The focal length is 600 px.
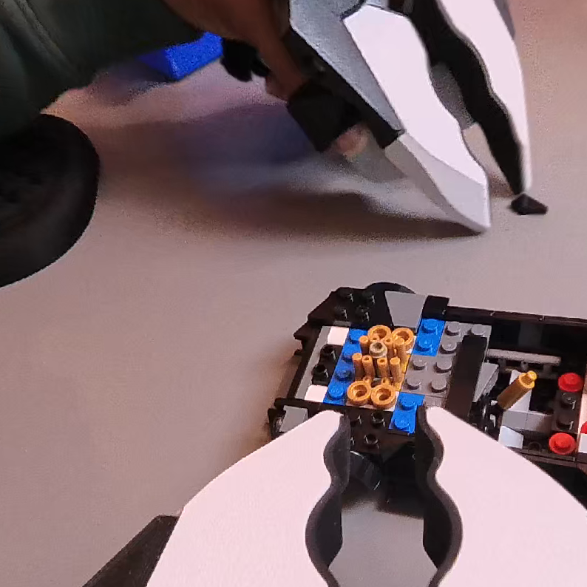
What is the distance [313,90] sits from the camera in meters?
0.260

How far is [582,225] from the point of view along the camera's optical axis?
25.4 centimetres

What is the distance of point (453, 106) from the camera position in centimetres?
28.0

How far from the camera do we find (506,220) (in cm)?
26.8

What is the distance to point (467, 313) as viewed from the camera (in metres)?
0.200

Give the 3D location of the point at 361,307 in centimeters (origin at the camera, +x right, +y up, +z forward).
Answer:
(2.5, -0.6, 21.2)

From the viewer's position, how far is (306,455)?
107 millimetres

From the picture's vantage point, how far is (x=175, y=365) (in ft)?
0.832

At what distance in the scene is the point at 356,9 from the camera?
0.242 m

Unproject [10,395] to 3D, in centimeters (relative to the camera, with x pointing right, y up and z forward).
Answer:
(-11.4, -4.6, 26.4)

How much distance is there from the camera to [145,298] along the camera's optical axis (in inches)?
11.32
